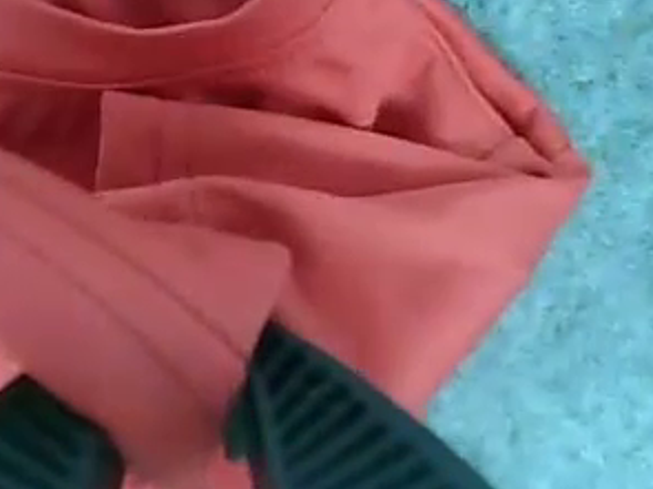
The spot at x=96, y=419 appears at a camera distance of eleven centimetres.
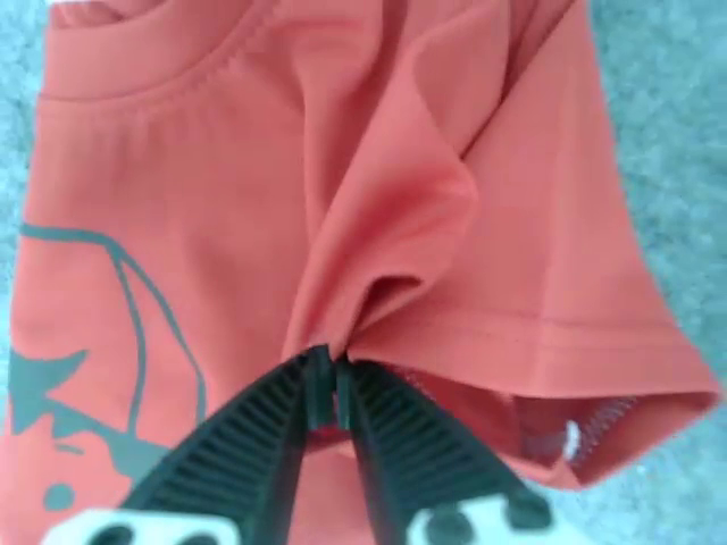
The spot at x=673, y=194 appears at a camera distance of thirteen centimetres.
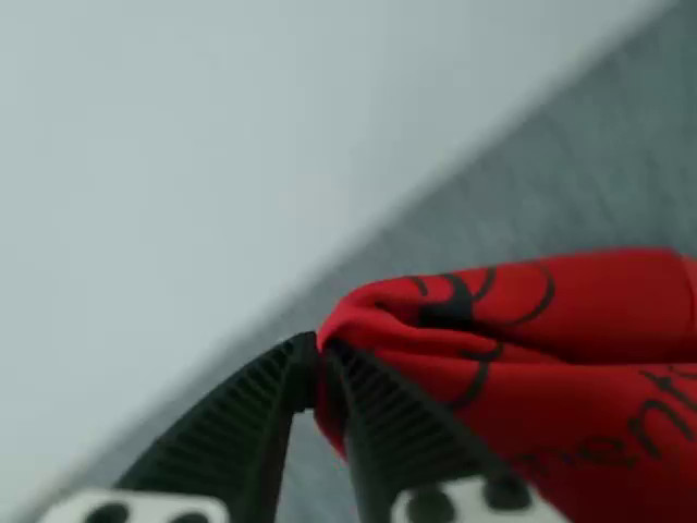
The spot at x=293, y=382 appears at a camera distance of twelve centimetres.
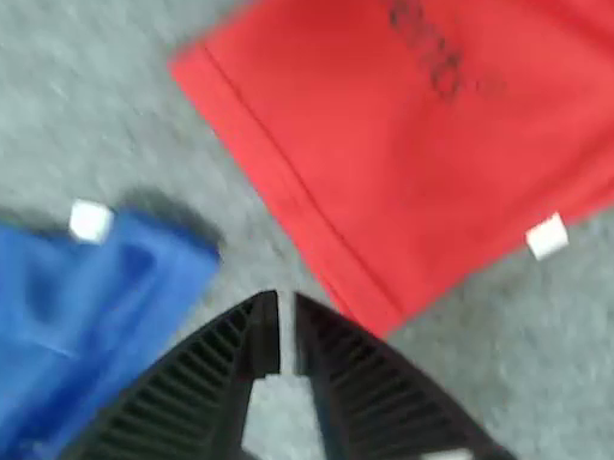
The spot at x=276, y=17 appears at a camera distance of twenty centimetres.
